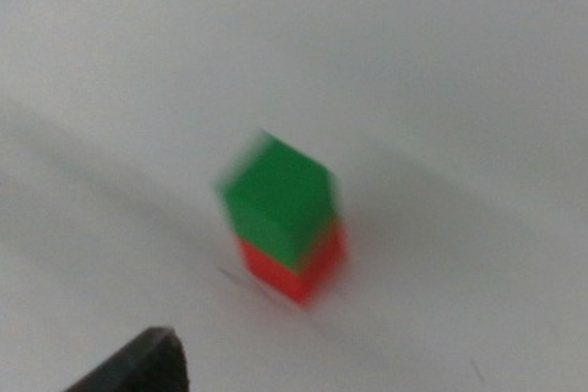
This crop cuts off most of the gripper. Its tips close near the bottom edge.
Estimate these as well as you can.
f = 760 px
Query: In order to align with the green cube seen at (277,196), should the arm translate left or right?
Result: Confirmed: left.
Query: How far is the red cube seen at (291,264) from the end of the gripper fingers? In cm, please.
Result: That's about 36.1 centimetres.
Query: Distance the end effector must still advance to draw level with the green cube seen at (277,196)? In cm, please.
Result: 31.7 centimetres forward.
